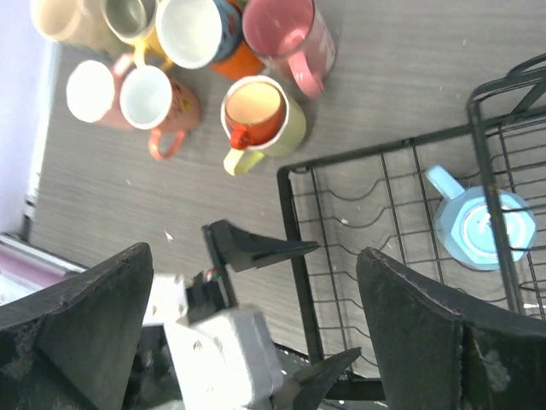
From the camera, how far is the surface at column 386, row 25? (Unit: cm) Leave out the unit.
47.6
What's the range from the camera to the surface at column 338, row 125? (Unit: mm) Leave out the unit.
497
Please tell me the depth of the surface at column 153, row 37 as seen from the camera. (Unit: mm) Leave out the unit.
491
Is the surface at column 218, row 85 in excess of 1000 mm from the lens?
No
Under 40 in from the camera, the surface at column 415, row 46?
Yes
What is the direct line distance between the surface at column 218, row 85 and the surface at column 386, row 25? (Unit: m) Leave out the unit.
0.247
